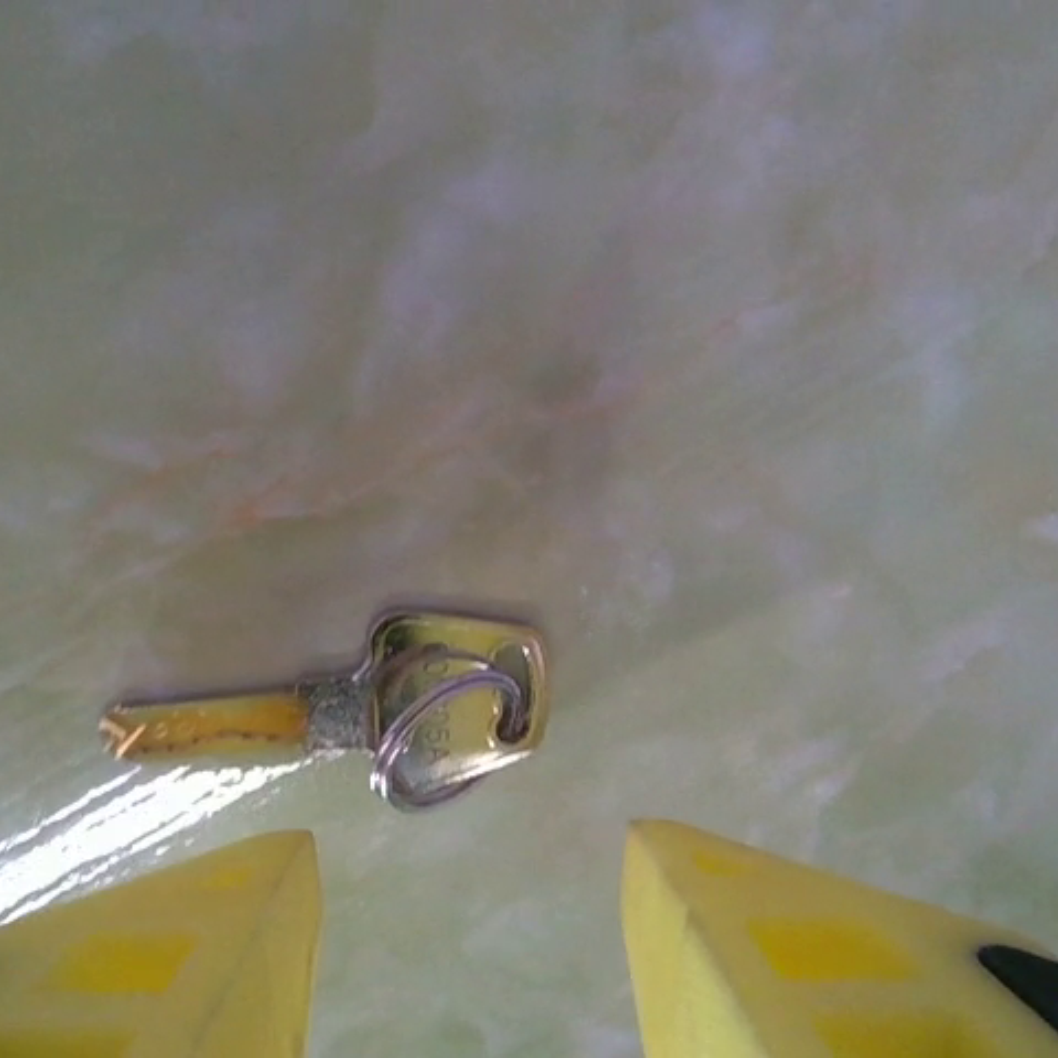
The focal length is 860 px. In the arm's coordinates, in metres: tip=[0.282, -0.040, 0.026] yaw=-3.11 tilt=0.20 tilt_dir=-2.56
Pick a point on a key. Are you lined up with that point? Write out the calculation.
Key: pixel (322, 717)
Where the gripper would land: (444, 765)
Offset right in the image ≈ -0.015 m
Offset up in the image ≈ 0.009 m
Image right, in the arm's axes = (cos(yaw), sin(yaw)) = (cos(-3.11), sin(-3.11)) = (-1.000, -0.032)
Image up, in the arm's axes = (-sin(yaw), cos(yaw)) = (0.032, -1.000)
Move = offset right × image right + offset up × image up = -0.015 × (-1.000, -0.032) + 0.009 × (0.032, -1.000) = (0.015, -0.009) m
Goal = tip + move = (0.282, -0.040) + (0.015, -0.009) = (0.297, -0.049) m
Length of the move = √(0.015² + (-0.009)²) = 0.017 m
Lined up (within 0.02 m)? 0.017 < 0.02, so yes
